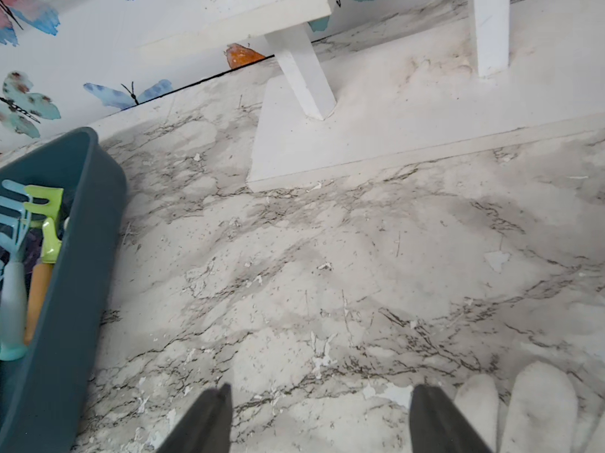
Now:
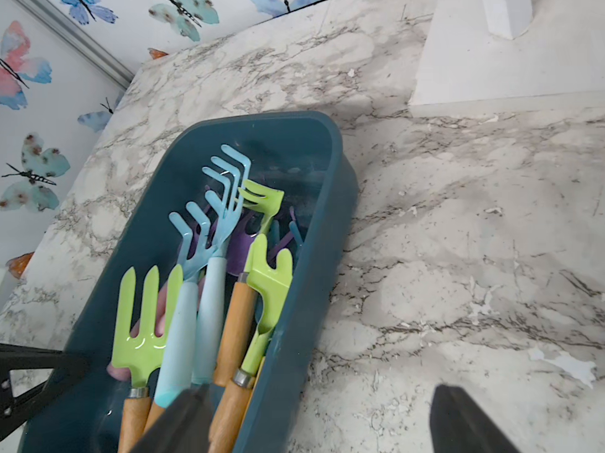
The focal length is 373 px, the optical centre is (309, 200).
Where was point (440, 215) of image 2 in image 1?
[282, 279]
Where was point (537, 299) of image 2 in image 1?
[365, 339]
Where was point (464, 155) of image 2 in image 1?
[297, 220]
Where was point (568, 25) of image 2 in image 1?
[360, 106]
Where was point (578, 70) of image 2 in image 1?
[370, 141]
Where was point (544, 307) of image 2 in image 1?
[371, 346]
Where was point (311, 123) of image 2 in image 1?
moved
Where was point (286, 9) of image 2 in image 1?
[134, 102]
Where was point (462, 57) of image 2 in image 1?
[286, 137]
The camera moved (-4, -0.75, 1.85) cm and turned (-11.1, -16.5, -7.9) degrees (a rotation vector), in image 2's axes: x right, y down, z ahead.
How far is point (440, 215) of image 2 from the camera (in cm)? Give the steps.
Same point in image 1: (282, 279)
Lens distortion: small
Corrected for the turn = (282, 279) rotated by (11.1, 16.5, 7.9) degrees = (384, 209)
Parallax in x = 384 - 440 = -56 px
Pixels from centre = 384 - 309 = 75 px
Depth = (focal length * move right - pixels from centre * move ahead) / parallax = (373 * (-4) - 75 * 1.85) / (-56) = (-1492 - 138.75) / (-56) = -1630.75 / (-56) = 29.1 cm
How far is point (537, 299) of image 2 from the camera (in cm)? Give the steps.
Same point in image 1: (365, 339)
Lens distortion: small, but non-square pixels can throw off triangulation
Estimated depth ~ 23.4 cm
